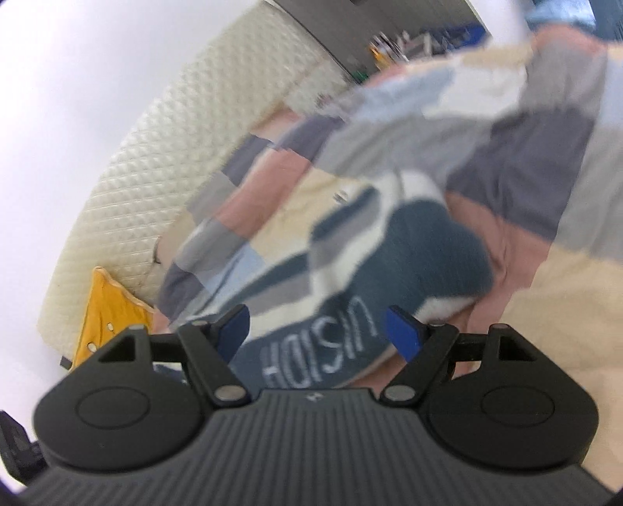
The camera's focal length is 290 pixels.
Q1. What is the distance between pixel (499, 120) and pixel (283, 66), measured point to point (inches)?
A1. roughly 34.5 inches

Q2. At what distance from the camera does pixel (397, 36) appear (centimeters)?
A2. About 102.3 centimeters.

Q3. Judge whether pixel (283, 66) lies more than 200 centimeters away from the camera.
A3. No.

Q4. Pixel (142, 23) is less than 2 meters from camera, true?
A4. Yes.

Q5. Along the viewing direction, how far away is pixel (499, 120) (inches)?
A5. Approximately 11.2 inches.

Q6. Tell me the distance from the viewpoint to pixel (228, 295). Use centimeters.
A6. It's 59.9 centimeters away.

